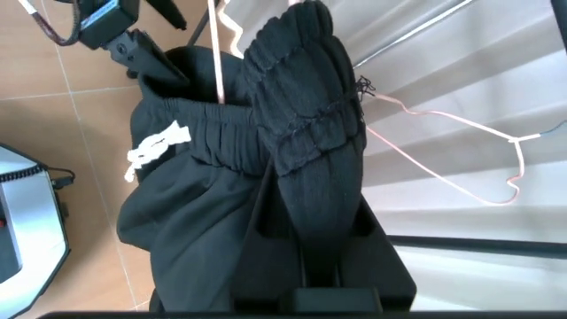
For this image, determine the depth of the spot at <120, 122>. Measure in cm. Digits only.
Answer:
107.2
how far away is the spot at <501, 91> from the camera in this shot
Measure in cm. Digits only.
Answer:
63.2
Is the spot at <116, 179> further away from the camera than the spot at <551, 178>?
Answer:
yes
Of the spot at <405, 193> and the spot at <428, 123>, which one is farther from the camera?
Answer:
spot at <405, 193>
